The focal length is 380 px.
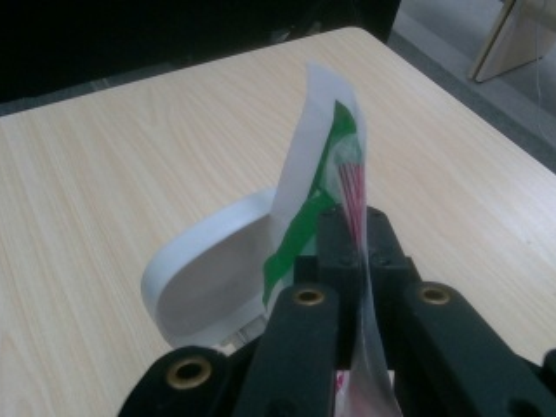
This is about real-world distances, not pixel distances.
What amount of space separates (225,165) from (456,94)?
5.180ft

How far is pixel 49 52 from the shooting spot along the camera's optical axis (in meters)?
0.608

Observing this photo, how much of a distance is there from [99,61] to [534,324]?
2.344ft

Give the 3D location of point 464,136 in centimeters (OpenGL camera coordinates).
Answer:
(22.7, 8.8, -43.9)

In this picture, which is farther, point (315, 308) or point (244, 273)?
point (244, 273)

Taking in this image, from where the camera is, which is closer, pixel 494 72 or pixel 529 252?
pixel 529 252

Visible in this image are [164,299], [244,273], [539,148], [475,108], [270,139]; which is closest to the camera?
[164,299]

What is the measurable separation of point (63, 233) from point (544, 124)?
185.8cm

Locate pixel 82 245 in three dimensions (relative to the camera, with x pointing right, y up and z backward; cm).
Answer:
(-16.1, -3.1, -32.6)

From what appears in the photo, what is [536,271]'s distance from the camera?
33.2 centimetres

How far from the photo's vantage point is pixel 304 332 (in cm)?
6.2

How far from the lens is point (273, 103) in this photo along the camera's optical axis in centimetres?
45.0

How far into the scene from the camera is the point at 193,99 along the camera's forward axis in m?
0.444

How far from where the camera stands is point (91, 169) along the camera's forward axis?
0.374m

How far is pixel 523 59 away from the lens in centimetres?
174.5

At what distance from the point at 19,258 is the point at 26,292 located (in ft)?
0.110

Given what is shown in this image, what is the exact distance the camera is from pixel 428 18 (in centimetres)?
200.8
